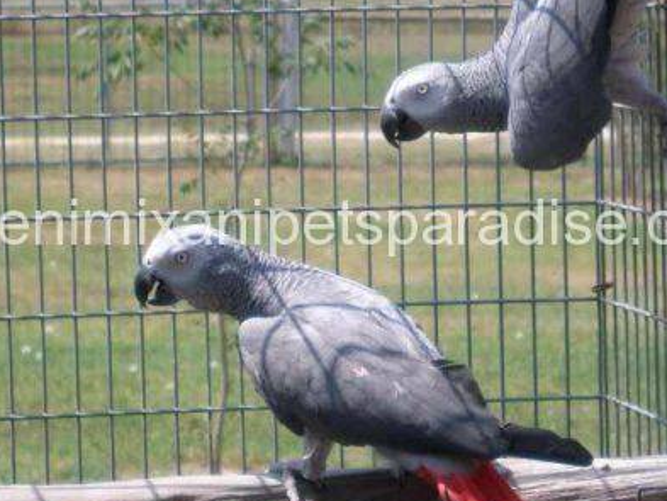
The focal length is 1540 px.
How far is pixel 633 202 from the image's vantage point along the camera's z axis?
319 centimetres

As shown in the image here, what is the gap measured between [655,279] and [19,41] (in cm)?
800

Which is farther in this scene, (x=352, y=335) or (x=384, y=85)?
(x=384, y=85)

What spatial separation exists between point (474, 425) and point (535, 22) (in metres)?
0.88

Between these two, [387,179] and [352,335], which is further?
[387,179]

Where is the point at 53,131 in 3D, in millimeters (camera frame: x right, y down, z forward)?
(-1732, -735, 9530)

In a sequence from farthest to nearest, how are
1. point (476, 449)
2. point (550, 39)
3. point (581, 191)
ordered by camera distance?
point (581, 191), point (550, 39), point (476, 449)

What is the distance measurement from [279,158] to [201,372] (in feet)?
3.53

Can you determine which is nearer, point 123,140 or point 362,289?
point 362,289

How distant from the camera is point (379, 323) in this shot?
99.4 inches

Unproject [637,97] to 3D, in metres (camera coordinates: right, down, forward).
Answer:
(0.57, -0.29, 2.86)

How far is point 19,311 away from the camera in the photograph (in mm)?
6872

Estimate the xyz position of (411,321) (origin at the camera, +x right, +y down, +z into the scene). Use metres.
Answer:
(0.13, 0.12, 2.62)

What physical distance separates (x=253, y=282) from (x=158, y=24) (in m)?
2.19

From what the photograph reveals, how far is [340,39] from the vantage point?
4.06 meters

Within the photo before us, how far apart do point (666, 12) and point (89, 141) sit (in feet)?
22.4

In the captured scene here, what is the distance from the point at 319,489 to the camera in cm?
254

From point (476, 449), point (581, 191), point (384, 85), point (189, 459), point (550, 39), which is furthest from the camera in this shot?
point (384, 85)

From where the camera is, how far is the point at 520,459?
2.63m

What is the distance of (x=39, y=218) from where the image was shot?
3105 mm

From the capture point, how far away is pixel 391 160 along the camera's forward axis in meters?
7.69

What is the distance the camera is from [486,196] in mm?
8262

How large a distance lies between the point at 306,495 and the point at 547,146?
31.9 inches
